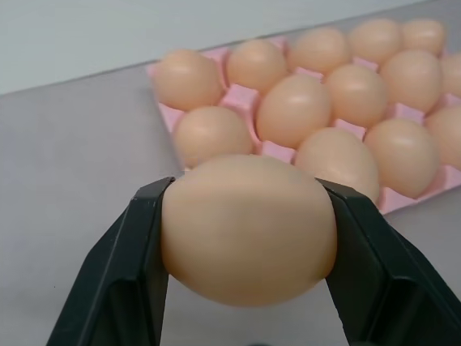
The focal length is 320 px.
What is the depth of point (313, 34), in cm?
21.1
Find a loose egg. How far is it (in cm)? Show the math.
Pixel: (249, 230)
Endpoints: (162, 230), (335, 230)
Size in pixels = 335 - 162 = 173 px
Actual size: about 4.2 cm
Distance from the camera = focal length * actual size / size in pixels = 320 * 4.2 / 173 = 7.8 cm
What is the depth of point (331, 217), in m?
0.078
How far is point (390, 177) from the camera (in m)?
0.168
